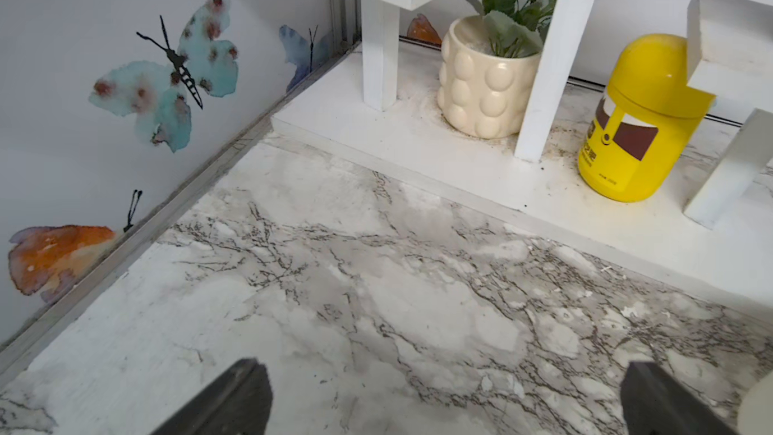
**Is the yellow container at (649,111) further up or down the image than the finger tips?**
The yellow container at (649,111) is further up in the image.

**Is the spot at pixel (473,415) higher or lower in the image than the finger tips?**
The spot at pixel (473,415) is lower in the image.

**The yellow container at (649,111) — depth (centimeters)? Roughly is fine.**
Roughly 27 cm.

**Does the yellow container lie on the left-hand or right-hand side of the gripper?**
The yellow container? right.

